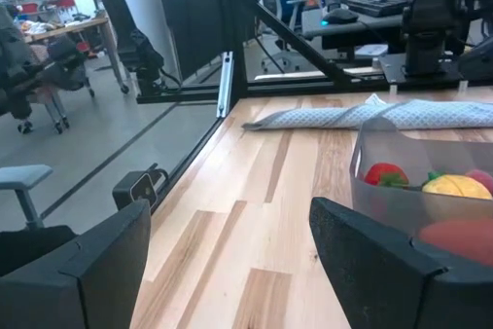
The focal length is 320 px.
end-effector offset to the produce near <474, 237>: right by 7.2 inches, then down by 3.0 inches, then forward by 3.6 inches
